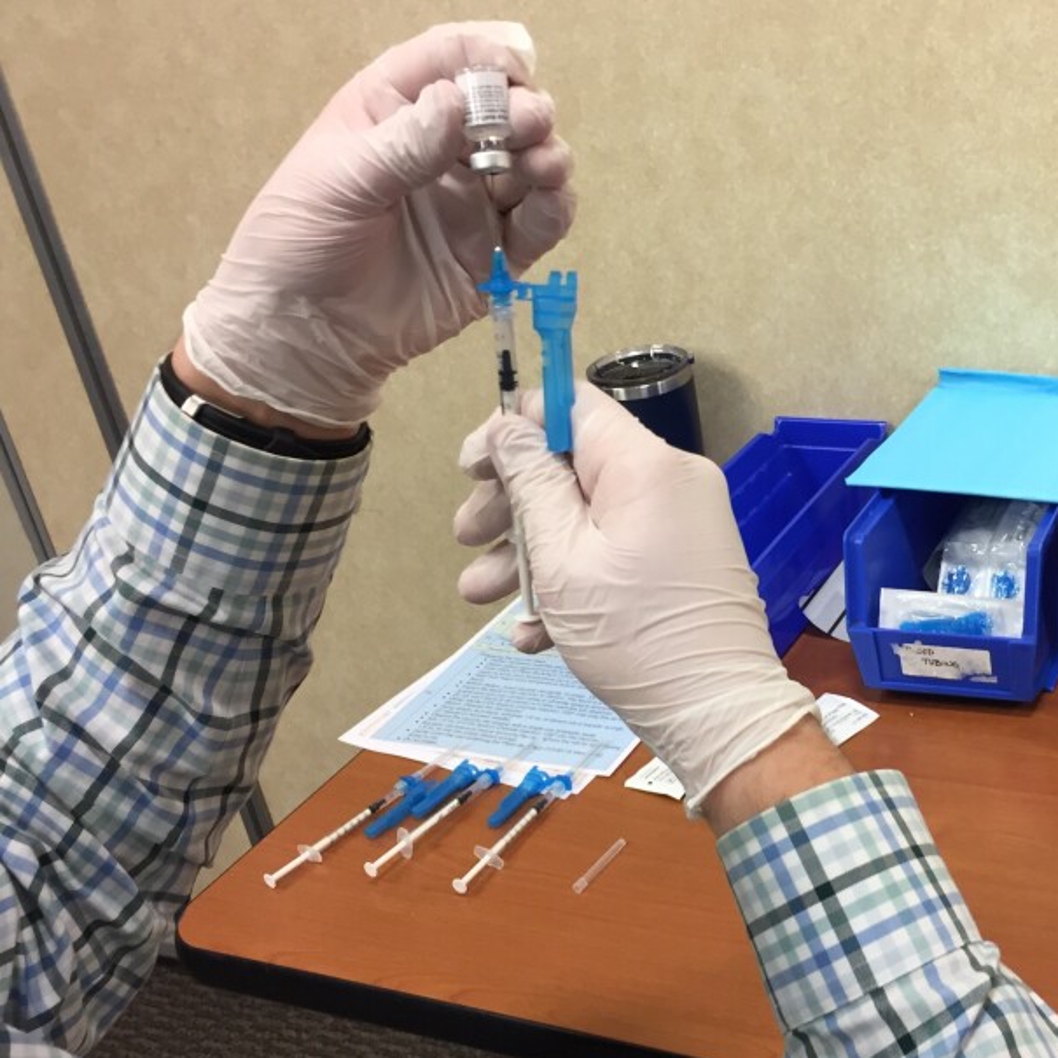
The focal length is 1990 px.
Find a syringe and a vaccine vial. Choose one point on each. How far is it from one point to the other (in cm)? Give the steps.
Syringe: at (509, 403), depth ≈ 72.4 cm
Vaccine vial: at (487, 118), depth ≈ 66.7 cm
Difference across the image ≈ 9.0 cm
Depth difference = 72.4 - 66.7 = 5.7 cm
Total distance = √(difference across the image² + depth difference²) = √(9.0² + 5.7²) = 10.7 cm
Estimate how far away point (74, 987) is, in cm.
67.7
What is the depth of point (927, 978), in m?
0.601
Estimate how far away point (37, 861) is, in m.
0.667
